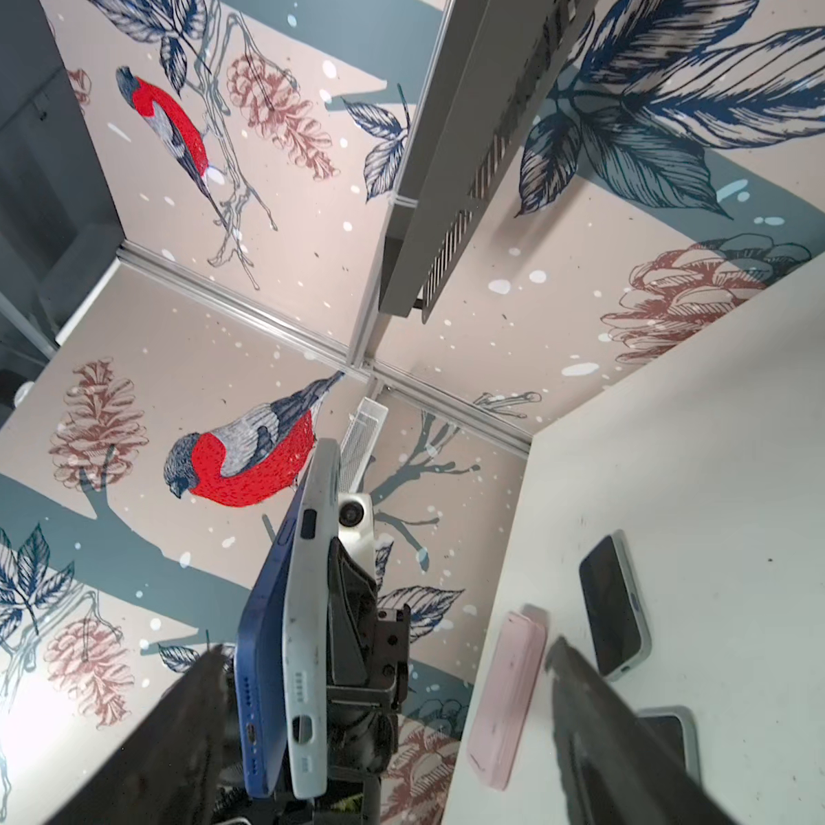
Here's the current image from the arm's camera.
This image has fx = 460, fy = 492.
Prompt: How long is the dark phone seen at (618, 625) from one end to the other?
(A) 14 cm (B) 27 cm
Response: (A) 14 cm

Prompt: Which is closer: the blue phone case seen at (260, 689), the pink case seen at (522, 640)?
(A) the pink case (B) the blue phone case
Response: (B) the blue phone case

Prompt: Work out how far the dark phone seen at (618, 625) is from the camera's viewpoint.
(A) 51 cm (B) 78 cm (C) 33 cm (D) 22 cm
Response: (A) 51 cm

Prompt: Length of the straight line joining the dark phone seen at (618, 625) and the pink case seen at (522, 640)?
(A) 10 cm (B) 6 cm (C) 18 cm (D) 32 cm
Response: (C) 18 cm

